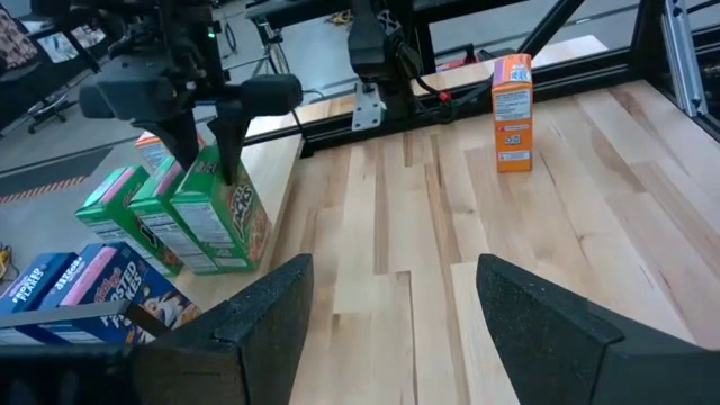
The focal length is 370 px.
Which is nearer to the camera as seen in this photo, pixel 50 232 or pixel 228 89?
pixel 228 89

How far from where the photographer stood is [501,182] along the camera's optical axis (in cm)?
46.4

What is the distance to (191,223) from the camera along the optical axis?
36.3cm

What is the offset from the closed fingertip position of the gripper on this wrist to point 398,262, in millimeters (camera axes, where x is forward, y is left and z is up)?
(311, -31, -46)

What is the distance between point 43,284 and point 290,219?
28.5 cm

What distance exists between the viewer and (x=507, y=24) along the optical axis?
275.7 cm

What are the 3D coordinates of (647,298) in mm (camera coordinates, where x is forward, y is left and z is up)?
(316, -249, -81)

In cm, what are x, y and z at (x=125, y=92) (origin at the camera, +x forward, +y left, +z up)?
(25.0, 16.5, 7.8)

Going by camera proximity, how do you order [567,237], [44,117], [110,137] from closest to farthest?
1. [567,237]
2. [110,137]
3. [44,117]

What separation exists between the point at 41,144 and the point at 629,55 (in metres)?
4.96

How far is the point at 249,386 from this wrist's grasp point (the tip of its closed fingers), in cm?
5.7

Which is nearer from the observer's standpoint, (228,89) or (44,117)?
(228,89)

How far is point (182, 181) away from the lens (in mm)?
343

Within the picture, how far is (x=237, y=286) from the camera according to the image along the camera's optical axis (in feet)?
1.33

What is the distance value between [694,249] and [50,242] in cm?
306.0

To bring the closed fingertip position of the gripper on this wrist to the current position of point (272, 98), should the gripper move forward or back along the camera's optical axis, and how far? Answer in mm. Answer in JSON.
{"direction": "forward", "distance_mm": 191}

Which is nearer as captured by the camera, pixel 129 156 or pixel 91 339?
pixel 91 339

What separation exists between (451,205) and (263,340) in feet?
1.36

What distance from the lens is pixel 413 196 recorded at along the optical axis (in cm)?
49.3

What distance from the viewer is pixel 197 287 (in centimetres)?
41.9

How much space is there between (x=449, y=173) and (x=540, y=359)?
0.44m

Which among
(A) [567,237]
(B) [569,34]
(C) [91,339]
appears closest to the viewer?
(C) [91,339]

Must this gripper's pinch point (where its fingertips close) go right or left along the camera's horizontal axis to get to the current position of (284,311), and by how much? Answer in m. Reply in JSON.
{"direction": "left", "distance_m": 0.027}

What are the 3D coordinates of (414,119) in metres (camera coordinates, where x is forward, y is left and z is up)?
(0.596, -0.084, 0.141)

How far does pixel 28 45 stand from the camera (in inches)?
160.42

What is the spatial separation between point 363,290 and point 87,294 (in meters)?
0.25

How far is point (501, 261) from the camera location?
9.9cm
